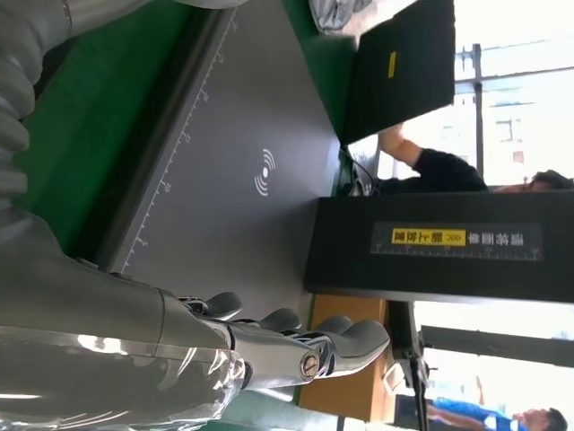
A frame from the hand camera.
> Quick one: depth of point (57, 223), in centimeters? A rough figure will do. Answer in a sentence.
The range from the camera to point (57, 223) is 25 cm.
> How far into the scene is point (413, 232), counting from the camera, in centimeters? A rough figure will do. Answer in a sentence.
Along the camera's viewing axis, point (413, 232) is 53 cm out.
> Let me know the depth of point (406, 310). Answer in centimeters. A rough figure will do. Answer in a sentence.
Point (406, 310) sits 63 cm from the camera.
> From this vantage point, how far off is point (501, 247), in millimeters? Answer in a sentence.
The depth of point (501, 247) is 476 mm.
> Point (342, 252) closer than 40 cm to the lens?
no
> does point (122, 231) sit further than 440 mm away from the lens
no
